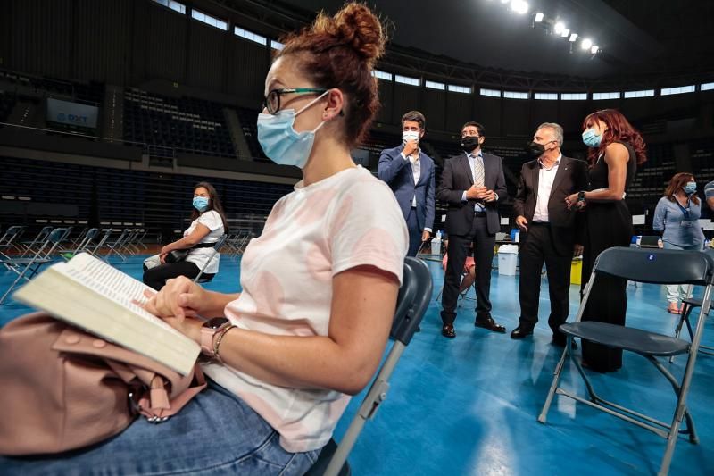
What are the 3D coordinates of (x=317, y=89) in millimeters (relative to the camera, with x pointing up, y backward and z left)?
(341, -824, 91)

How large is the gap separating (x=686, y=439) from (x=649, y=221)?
53.2 ft

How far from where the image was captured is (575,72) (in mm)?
17062

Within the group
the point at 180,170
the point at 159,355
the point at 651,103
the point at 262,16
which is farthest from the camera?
the point at 651,103

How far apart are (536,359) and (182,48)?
1600 centimetres

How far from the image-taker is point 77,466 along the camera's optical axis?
519 mm

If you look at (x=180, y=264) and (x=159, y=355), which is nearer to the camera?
(x=159, y=355)

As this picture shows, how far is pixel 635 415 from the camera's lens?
1.73 metres

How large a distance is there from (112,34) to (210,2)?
3617 mm

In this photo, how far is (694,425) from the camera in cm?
175

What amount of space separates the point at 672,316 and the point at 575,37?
1177cm

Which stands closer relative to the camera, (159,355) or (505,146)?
(159,355)

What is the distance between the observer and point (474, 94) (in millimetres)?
18578

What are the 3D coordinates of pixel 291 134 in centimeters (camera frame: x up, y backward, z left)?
(25, -88, 16)

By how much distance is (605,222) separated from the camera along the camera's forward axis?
2.46 metres

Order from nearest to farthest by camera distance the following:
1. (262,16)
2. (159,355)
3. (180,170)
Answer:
1. (159,355)
2. (180,170)
3. (262,16)

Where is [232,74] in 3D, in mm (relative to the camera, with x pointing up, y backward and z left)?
(6827, -14969, 5204)

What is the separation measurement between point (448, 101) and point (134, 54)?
13.9m

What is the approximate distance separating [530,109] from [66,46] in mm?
20108

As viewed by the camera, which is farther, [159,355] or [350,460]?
[350,460]

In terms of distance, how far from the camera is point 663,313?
4344 millimetres

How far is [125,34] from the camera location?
12641 millimetres

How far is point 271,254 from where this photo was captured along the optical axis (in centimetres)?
73
